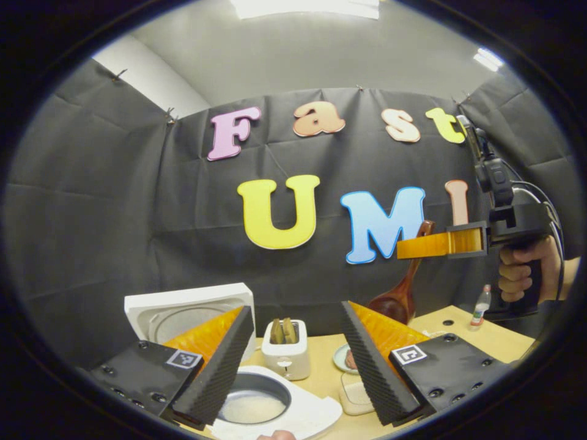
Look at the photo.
more distant: the small plate near (347, 357) or the white holder near (285, 351): small plate
Distance (the white holder near (285, 351), the small plate near (347, 357)) (inches): 10.6
point-to-point distance the spot at (189, 247)–the spot at (167, 121) (inches): 38.1
Distance (the spot at (409, 238), the spot at (449, 160)) (inches): 19.5
range to the spot at (261, 112) (inches): 34.9
sensor-to-spot at (366, 272) distance (inches): 28.7
the spot at (366, 272) / the spot at (261, 112) distance (inches): 40.3
the spot at (167, 121) or the spot at (161, 99) in front: spot at (167, 121)
